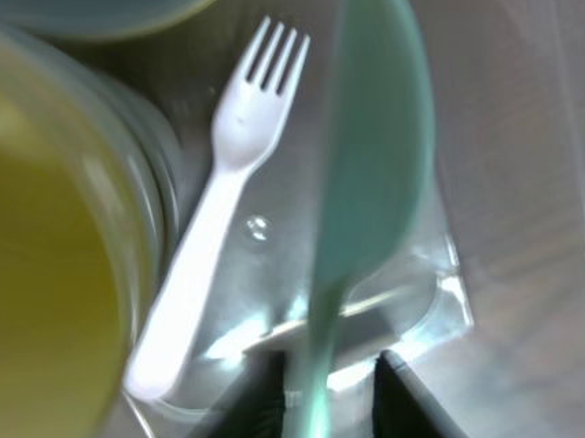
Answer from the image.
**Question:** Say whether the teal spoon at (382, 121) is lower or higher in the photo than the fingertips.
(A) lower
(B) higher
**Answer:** B

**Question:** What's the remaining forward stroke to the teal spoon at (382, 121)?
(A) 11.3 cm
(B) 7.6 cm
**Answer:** A

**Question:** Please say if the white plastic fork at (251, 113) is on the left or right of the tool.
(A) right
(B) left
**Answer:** B

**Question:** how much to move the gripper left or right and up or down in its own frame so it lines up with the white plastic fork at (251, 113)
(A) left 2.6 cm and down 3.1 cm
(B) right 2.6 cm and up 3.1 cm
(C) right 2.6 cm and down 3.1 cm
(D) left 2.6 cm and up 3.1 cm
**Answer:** D

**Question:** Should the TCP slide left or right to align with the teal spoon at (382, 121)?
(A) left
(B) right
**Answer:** B

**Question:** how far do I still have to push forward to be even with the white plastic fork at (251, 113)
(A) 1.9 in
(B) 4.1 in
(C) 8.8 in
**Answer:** B

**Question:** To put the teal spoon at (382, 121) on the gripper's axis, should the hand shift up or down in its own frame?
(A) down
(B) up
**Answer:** B

